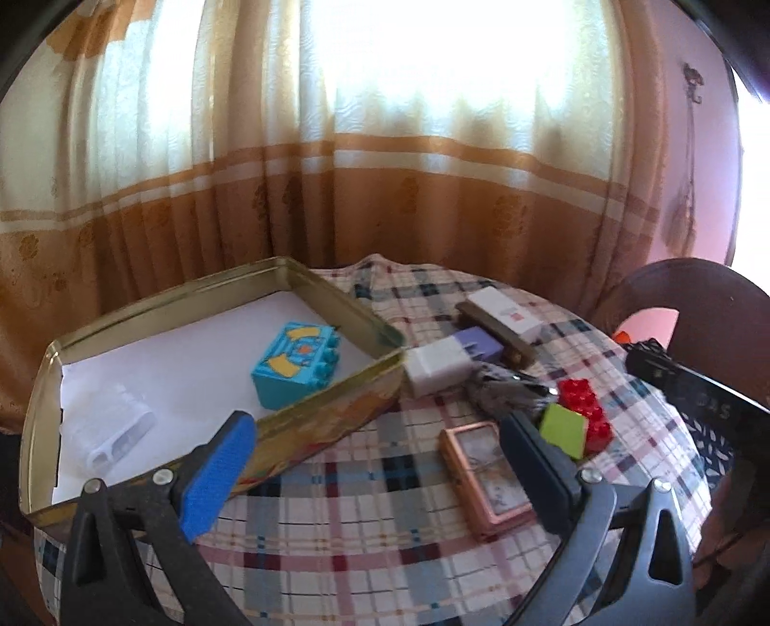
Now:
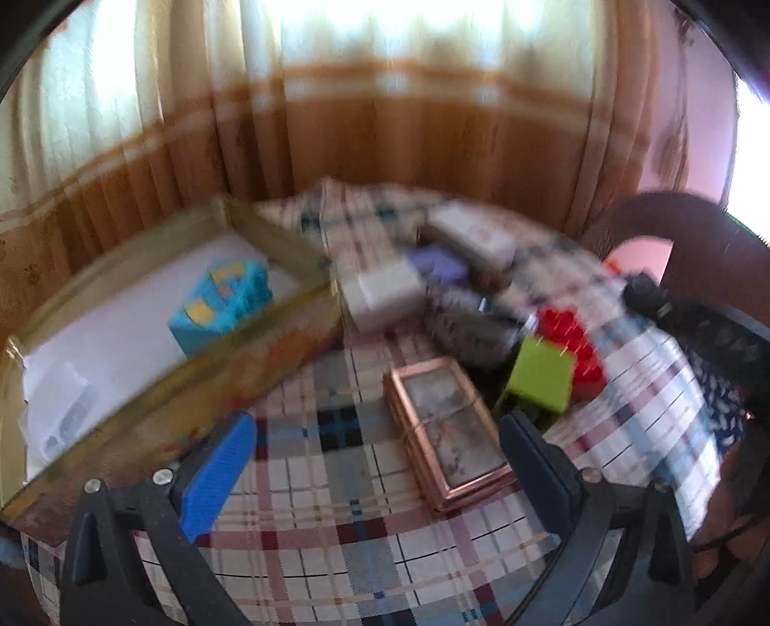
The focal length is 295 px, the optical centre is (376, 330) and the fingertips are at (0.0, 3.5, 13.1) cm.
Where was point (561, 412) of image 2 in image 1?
[577, 459]
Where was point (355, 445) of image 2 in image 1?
[416, 486]
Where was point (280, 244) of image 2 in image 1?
[347, 313]
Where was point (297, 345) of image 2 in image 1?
[368, 404]
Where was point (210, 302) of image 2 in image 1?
[292, 358]
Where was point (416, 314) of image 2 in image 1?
[461, 383]
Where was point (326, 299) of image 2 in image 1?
[397, 368]
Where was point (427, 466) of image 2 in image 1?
[477, 500]
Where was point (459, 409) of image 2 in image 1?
[500, 458]
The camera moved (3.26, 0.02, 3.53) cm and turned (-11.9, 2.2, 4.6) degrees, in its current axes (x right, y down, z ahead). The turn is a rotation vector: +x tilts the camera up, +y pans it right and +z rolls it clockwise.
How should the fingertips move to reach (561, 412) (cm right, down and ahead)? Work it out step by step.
Same point in image 1: (577, 459)
Lens distortion: too large to triangulate
Depth ≈ 11.1 cm
Right of the camera ≈ 8.4 cm
Down from the camera ≈ 3.7 cm
Offset = (right, down, depth) - fingertips = (8.4, 3.7, 11.1) - (0.0, 3.5, 13.1) = (8.4, 0.2, -2.0) cm
Would closing now pinch that exact spot? no
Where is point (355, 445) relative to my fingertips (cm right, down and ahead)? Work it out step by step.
Same point in image 1: (416, 486)
Lens distortion: too large to triangulate
Depth ≈ 13.6 cm
Right of the camera ≈ -1.0 cm
Down from the camera ≈ 5.6 cm
Offset = (right, down, depth) - fingertips = (-1.0, 5.6, 13.6) - (0.0, 3.5, 13.1) = (-1.0, 2.1, 0.5) cm
Would closing now pinch that exact spot? no
